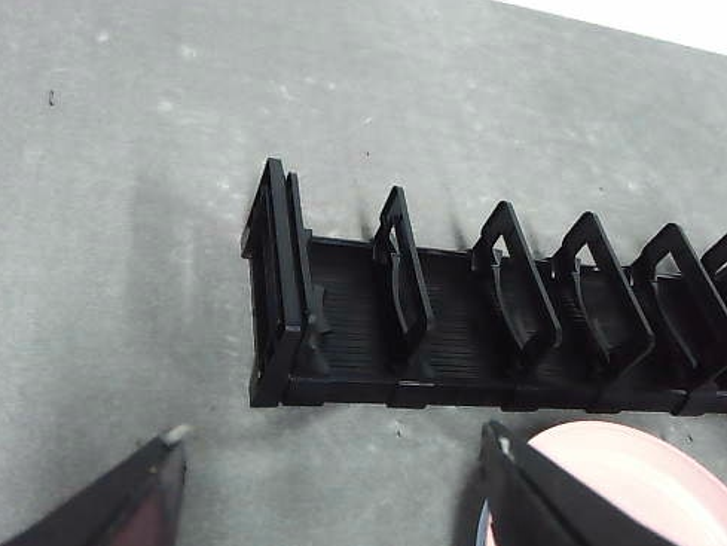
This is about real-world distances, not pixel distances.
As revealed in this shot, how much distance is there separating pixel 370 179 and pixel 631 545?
17.94 inches

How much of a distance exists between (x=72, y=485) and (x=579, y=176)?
48.8cm

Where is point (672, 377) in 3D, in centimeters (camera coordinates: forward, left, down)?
(46.9, -21.0, 7.1)

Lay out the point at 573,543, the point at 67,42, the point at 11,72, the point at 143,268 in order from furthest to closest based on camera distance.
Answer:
the point at 67,42
the point at 11,72
the point at 143,268
the point at 573,543

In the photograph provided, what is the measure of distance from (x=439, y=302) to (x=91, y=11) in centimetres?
36.0

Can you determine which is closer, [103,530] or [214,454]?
[103,530]

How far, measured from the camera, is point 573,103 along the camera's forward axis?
0.695 metres

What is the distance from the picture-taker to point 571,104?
2.276ft

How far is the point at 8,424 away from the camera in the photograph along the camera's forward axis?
323mm

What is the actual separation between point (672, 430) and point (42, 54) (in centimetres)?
51.7

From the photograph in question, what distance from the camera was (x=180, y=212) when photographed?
44.1cm

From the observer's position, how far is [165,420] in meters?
0.351

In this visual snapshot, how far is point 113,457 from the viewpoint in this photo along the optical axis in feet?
1.084

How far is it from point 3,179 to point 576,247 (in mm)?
374

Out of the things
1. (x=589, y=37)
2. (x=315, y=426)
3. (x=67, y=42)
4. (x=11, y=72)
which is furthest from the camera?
(x=589, y=37)

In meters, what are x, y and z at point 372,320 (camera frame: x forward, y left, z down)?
(0.432, -0.006, 0.031)

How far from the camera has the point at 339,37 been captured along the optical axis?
629mm

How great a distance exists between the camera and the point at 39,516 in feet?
0.994

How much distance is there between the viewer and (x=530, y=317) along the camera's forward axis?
44.0 centimetres

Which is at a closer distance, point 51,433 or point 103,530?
point 103,530

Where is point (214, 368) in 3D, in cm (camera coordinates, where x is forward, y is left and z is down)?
(38.0, 8.4, 5.4)

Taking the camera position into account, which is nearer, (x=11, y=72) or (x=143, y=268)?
(x=143, y=268)
